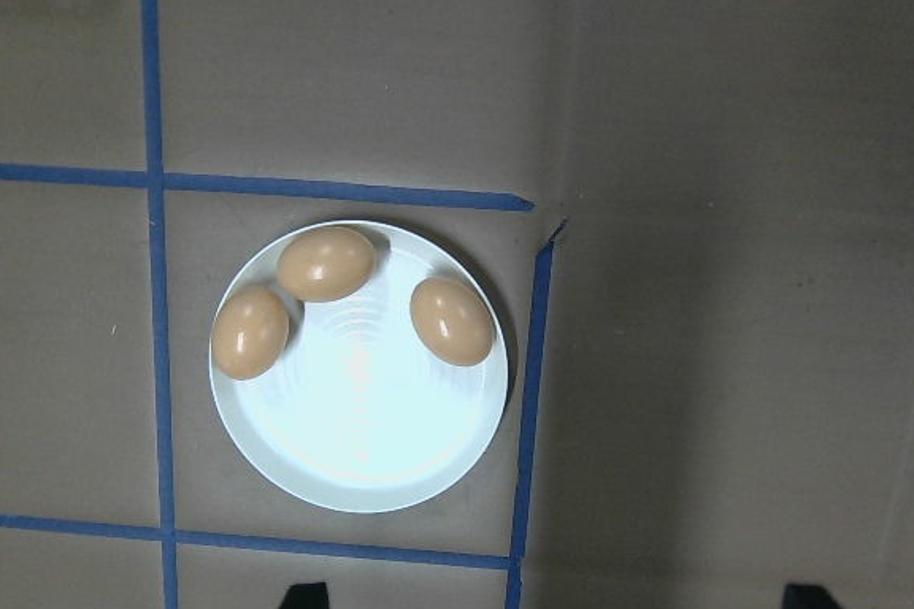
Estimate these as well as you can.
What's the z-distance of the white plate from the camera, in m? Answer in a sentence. The white plate appears at a camera distance of 0.466 m.
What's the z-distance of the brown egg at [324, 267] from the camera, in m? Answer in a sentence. The brown egg at [324, 267] appears at a camera distance of 0.413 m.
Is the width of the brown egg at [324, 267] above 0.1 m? no
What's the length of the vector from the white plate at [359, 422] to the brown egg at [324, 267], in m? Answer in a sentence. In the real scene, the white plate at [359, 422] and the brown egg at [324, 267] are separated by 0.107 m, point to point.
